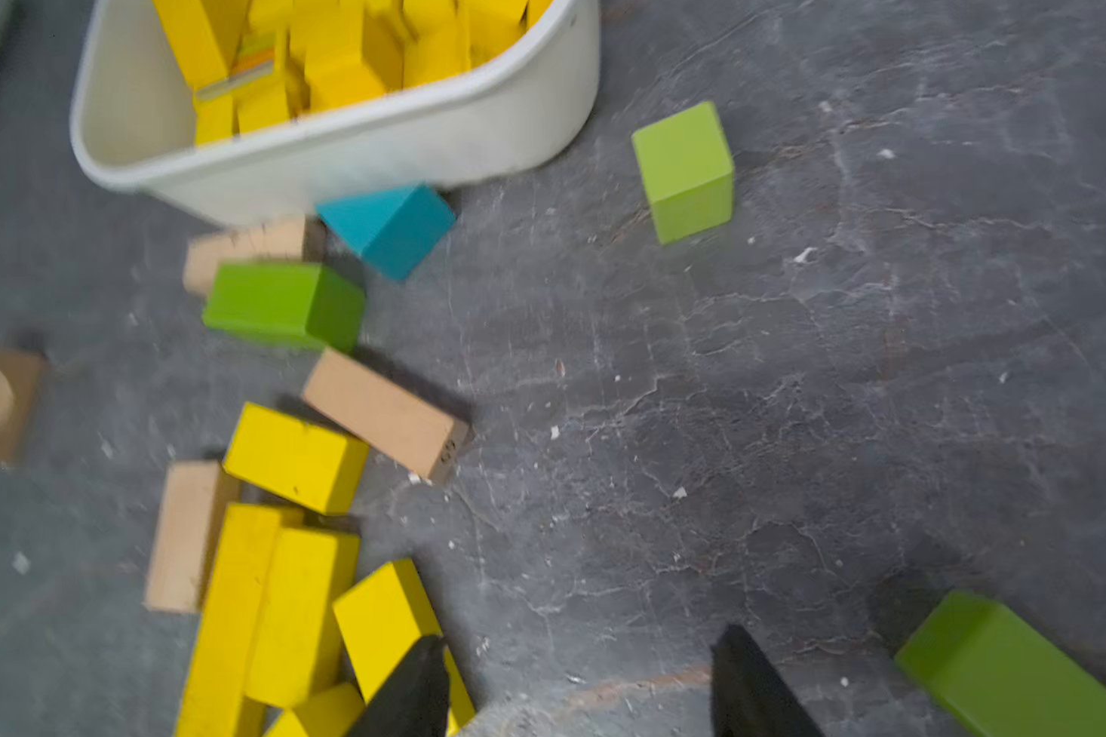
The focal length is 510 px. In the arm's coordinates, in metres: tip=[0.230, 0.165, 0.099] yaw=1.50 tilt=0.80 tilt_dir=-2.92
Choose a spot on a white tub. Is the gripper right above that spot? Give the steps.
White tub: pixel (468, 128)
Where the gripper would land: (649, 618)
Offset right in the picture ≈ -0.056 m
Offset up in the picture ≈ 0.162 m
Picture right, in the arm's axes = (cos(yaw), sin(yaw)) = (cos(1.50), sin(1.50)) = (0.071, 0.997)
Picture up, in the arm's axes = (-sin(yaw), cos(yaw)) = (-0.997, 0.071)
Move = offset right * picture right + offset up * picture up = -0.056 * (0.071, 0.997) + 0.162 * (-0.997, 0.071) = (-0.165, -0.044) m
Goal = tip + move = (0.230, 0.165) + (-0.165, -0.044) = (0.065, 0.121) m
Distance to move = sqrt((-0.165)^2 + (-0.044)^2) = 0.171 m
Lined up (within 0.02 m)? 0.171 >= 0.02, so no
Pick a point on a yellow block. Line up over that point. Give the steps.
Yellow block: pixel (221, 719)
Where the gripper would land: (649, 618)
Offset right in the picture ≈ -0.168 m
Offset up in the picture ≈ -0.040 m
Picture right, in the arm's axes = (cos(yaw), sin(yaw)) = (cos(1.50), sin(1.50)) = (0.071, 0.997)
Picture up, in the arm's axes = (-sin(yaw), cos(yaw)) = (-0.997, 0.071)
Move = offset right * picture right + offset up * picture up = -0.168 * (0.071, 0.997) + (-0.040) * (-0.997, 0.071) = (0.028, -0.170) m
Goal = tip + move = (0.230, 0.165) + (0.028, -0.170) = (0.258, -0.005) m
Distance to move = sqrt(0.028^2 + (-0.170)^2) = 0.172 m
Lined up before the move (within 0.02 m)? 0.172 >= 0.02, so no
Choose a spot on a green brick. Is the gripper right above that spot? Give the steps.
Green brick: pixel (287, 304)
Where the gripper would land: (649, 618)
Offset right in the picture ≈ -0.146 m
Offset up in the picture ≈ 0.114 m
Picture right, in the arm's axes = (cos(yaw), sin(yaw)) = (cos(1.50), sin(1.50)) = (0.071, 0.997)
Picture up, in the arm's axes = (-sin(yaw), cos(yaw)) = (-0.997, 0.071)
Move = offset right * picture right + offset up * picture up = -0.146 * (0.071, 0.997) + 0.114 * (-0.997, 0.071) = (-0.124, -0.137) m
Goal = tip + move = (0.230, 0.165) + (-0.124, -0.137) = (0.106, 0.028) m
Distance to move = sqrt((-0.124)^2 + (-0.137)^2) = 0.185 m
Lined up (within 0.02 m)? 0.185 >= 0.02, so no
